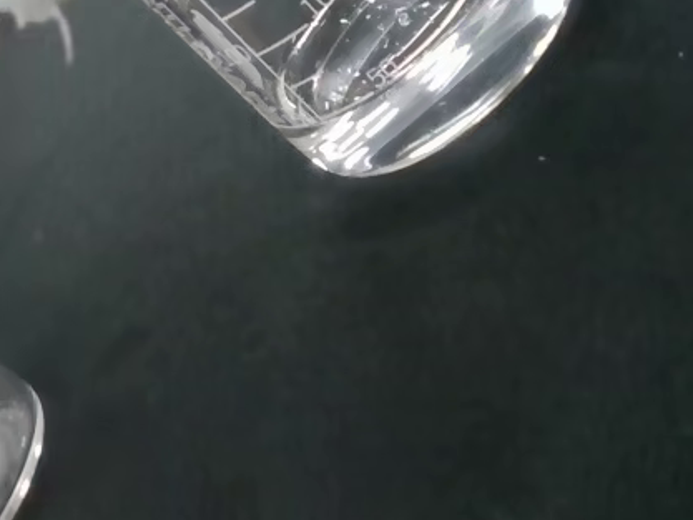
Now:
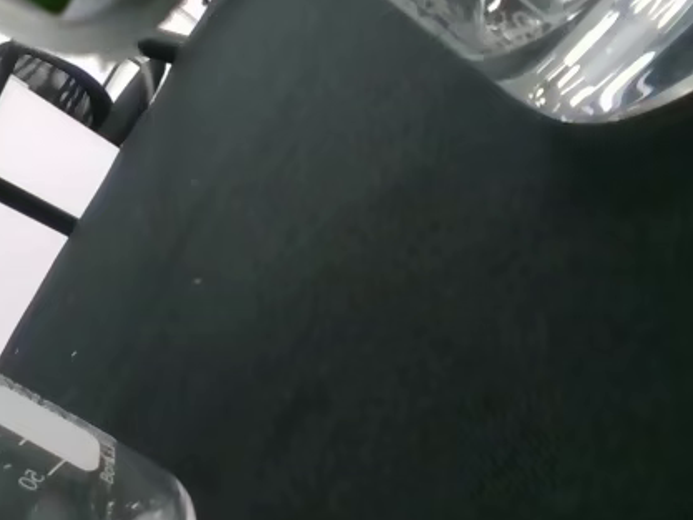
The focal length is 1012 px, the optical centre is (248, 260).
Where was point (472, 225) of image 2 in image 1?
[258, 224]
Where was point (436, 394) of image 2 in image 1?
[224, 333]
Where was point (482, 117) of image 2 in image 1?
[272, 148]
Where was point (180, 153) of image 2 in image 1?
[12, 118]
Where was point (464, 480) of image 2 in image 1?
[237, 385]
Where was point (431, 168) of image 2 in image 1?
[233, 178]
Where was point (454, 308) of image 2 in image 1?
[241, 279]
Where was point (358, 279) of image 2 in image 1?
[175, 252]
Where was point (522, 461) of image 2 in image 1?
[273, 373]
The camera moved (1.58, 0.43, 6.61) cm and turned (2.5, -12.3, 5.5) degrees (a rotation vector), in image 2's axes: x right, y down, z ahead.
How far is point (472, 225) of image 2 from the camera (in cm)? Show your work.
In image 1: (258, 224)
Lens distortion: small
Corrected for the turn = (258, 224) rotated by (-2.5, 12.3, -5.5) degrees = (477, 256)
Shift in y = 256 - 225 = 31 px
Pixels from centre = 256 - 260 = -4 px
Depth = (focal length * move down - pixels from centre * move ahead) / shift = (1012 * 0.43 - (-4) * 6.61) / 31 = (435.16 - (-26.44)) / 31 = 461.6 / 31 = 14.9 cm
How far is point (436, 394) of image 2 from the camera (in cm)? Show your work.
In image 1: (224, 333)
Lens distortion: small
Corrected for the turn = (224, 333) rotated by (-2.5, 12.3, -5.5) degrees = (453, 371)
Shift in y = 371 - 394 = -23 px
Pixels from centre = 371 - 260 = 111 px
Depth = (focal length * move down - pixels from centre * move ahead) / shift = (1012 * 0.43 - 111 * 6.61) / (-23) = (435.16 - 733.71) / (-23) = -298.55 / (-23) = 13.0 cm
